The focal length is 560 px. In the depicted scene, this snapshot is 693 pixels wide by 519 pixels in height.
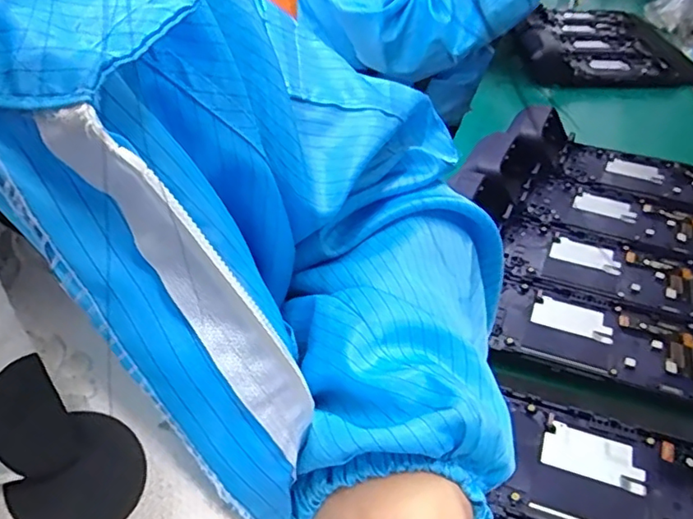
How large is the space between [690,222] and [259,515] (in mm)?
478

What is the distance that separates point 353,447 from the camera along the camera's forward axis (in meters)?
0.180

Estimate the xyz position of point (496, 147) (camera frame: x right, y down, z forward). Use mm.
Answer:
(146, -109, 538)

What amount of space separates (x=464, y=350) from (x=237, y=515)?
0.106 metres

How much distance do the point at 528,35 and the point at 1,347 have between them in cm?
81.5

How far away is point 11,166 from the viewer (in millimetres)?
132

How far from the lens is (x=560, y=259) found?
1.521ft

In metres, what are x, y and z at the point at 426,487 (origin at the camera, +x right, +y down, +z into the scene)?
(0.026, 0.075, 0.183)

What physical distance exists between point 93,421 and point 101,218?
57mm

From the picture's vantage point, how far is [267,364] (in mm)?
151

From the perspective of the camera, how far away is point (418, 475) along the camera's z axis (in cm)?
18.5

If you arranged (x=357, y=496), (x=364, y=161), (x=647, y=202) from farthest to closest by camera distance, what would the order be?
(x=647, y=202) > (x=364, y=161) > (x=357, y=496)

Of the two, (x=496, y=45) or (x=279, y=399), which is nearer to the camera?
(x=279, y=399)

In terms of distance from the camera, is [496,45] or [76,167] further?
[496,45]

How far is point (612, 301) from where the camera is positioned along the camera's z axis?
0.415 metres

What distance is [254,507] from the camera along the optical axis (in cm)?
17.4

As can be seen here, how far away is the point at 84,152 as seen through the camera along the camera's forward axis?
0.127m

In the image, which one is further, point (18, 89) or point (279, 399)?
point (279, 399)

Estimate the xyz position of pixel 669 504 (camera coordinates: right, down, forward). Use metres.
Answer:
(0.176, 0.134, 0.295)

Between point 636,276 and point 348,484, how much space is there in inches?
13.70

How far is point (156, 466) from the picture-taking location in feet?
0.532

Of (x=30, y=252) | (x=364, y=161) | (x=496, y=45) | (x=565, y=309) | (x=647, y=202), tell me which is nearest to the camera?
(x=30, y=252)

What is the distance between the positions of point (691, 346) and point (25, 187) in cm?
41.1
